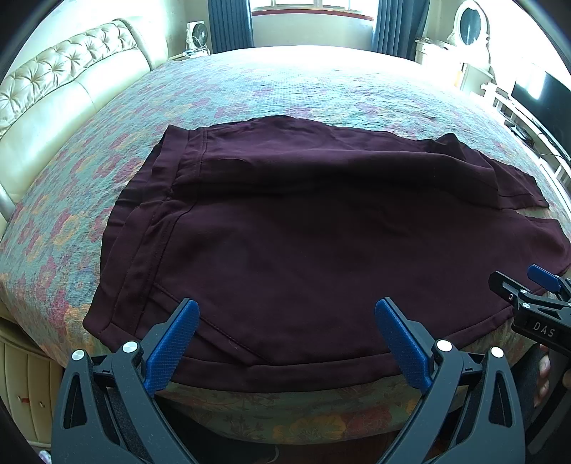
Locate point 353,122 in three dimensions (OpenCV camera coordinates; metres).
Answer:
(0.105, -0.181, 0.295)

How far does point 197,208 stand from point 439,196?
0.248 m

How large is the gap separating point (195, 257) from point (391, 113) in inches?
15.68

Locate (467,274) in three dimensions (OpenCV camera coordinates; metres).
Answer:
(0.167, 0.033, 0.147)

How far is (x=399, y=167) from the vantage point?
0.186m

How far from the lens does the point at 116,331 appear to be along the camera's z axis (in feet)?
0.404

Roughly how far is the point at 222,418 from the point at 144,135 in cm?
44.8

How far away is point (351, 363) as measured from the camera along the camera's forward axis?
0.390 ft

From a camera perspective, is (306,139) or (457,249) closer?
(457,249)

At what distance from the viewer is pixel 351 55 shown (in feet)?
2.410

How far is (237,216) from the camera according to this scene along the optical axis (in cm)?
17.7

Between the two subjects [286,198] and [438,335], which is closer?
[438,335]

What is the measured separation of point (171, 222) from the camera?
0.553 ft

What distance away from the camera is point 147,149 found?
0.288 m

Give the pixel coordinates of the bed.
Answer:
[249, 89]

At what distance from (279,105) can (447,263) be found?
0.351 m

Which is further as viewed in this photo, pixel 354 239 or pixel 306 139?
pixel 306 139

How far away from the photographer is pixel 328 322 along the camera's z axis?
0.135 m
